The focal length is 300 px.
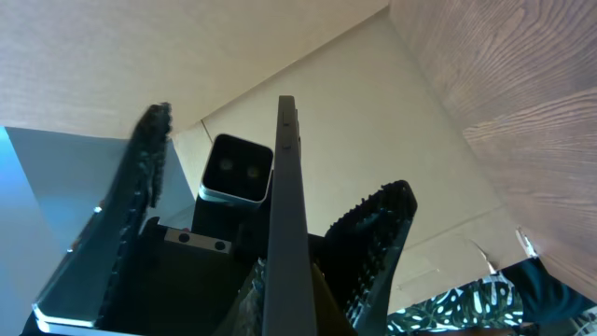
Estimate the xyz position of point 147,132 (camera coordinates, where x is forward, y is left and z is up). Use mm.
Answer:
(90, 44, 10)

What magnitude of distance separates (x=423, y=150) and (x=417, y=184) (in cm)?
9.4

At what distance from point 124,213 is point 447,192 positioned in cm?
85.2

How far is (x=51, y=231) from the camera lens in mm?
2268

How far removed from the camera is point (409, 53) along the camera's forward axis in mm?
843

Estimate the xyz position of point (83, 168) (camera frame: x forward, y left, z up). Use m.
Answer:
(2.690, 1.901, -0.015)

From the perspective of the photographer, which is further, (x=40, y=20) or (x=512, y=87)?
(x=512, y=87)

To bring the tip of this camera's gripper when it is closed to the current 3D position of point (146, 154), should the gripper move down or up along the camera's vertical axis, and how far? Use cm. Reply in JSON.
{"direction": "up", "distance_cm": 3.9}

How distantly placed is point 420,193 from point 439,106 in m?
0.243

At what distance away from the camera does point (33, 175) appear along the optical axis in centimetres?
234.8

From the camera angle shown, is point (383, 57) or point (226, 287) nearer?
point (226, 287)

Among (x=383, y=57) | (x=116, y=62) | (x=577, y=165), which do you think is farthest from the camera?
(x=383, y=57)

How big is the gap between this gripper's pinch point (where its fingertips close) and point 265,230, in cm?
7.5

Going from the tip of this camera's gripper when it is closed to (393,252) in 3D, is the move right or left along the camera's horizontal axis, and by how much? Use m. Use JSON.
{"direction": "right", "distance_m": 0.038}

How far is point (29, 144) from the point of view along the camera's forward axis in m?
2.434

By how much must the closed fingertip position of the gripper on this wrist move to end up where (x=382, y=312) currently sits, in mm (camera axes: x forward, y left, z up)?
(31, -36, -26)

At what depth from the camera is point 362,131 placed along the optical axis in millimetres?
863

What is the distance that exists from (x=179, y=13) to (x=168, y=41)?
6.7 centimetres

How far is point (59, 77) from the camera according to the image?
18.76 inches

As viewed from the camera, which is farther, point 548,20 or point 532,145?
point 532,145

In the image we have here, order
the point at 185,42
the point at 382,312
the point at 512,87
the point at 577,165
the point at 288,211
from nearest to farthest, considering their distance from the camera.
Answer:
the point at 288,211, the point at 382,312, the point at 577,165, the point at 512,87, the point at 185,42

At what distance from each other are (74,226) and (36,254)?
1.039 ft

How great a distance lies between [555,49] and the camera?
0.355 metres

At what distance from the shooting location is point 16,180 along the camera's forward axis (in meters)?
2.245

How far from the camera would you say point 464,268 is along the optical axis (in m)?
0.791

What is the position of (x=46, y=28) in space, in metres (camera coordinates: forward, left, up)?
(0.386, 0.321, 0.178)

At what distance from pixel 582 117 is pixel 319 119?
596 millimetres
